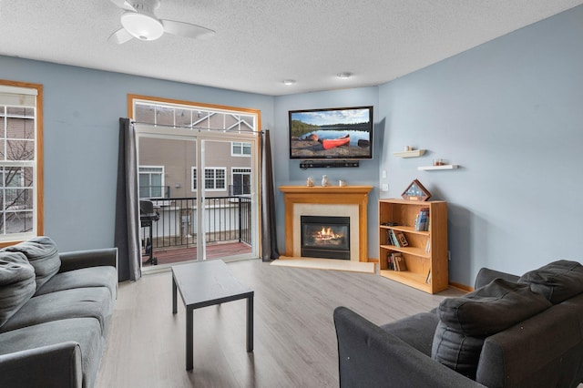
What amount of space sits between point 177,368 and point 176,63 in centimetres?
327

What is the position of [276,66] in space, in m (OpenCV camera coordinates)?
(-0.20, -1.65, 3.56)

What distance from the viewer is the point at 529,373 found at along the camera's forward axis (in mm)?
1013

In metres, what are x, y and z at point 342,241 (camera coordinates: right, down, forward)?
(0.86, 0.80, 4.58)

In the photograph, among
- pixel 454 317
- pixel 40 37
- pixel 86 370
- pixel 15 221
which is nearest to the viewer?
pixel 454 317

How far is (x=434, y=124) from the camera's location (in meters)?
3.57

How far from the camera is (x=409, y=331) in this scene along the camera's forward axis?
1.56 m

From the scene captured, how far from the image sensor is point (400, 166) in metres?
4.08

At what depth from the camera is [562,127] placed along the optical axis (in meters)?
2.47

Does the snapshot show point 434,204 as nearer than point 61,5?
No

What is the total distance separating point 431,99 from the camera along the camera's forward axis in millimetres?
3609

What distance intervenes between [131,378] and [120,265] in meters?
2.19

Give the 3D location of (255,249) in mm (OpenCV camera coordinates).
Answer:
(-628, 962, 4789)

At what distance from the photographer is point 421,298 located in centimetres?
307

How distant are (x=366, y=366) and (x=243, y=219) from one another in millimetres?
4462

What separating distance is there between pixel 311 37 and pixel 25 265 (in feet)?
10.1

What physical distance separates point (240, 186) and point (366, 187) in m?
2.11

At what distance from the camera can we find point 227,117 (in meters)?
4.52

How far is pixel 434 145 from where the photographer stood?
359 cm

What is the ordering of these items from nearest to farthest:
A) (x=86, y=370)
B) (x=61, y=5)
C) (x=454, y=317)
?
(x=454, y=317)
(x=86, y=370)
(x=61, y=5)

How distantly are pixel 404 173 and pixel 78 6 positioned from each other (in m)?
4.03

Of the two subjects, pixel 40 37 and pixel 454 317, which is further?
pixel 40 37

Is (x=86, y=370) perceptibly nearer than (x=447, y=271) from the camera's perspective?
Yes
